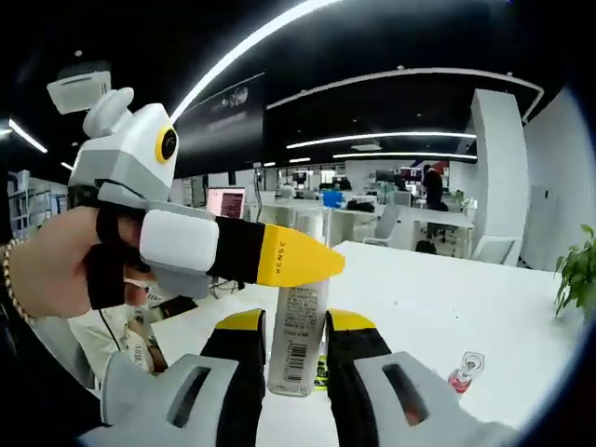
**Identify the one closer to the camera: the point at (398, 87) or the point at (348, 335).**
the point at (348, 335)

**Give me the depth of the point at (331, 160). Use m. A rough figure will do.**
5.9 metres.

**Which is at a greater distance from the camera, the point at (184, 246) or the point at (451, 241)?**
The point at (451, 241) is farther.

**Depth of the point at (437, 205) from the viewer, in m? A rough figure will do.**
Somewhere near 3.0 metres.

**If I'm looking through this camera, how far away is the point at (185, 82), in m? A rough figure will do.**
The point at (185, 82) sits about 1.9 metres away.

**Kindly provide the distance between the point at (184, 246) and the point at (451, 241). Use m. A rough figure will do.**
About 3.9 metres apart.

